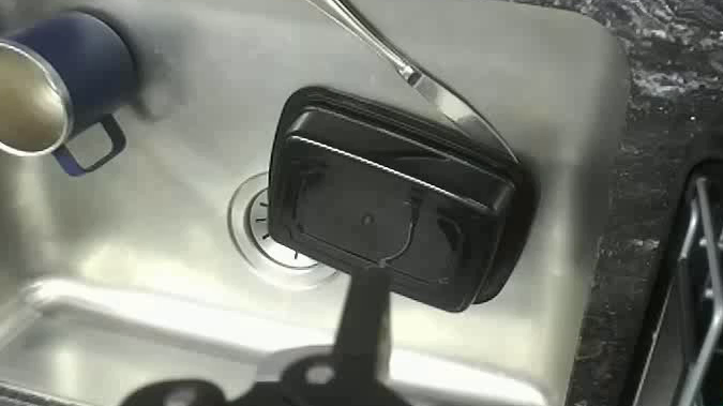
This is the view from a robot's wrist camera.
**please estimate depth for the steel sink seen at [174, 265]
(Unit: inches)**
roughly 30.8 inches

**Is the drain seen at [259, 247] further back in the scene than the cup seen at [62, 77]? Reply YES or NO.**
YES

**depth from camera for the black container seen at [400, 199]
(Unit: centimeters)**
roughly 63.4 centimeters

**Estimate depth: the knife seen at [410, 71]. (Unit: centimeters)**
roughly 61.3 centimeters

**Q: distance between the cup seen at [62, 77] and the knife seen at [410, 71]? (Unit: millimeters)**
roughly 258 millimeters

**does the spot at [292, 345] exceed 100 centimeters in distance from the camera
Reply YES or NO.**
NO

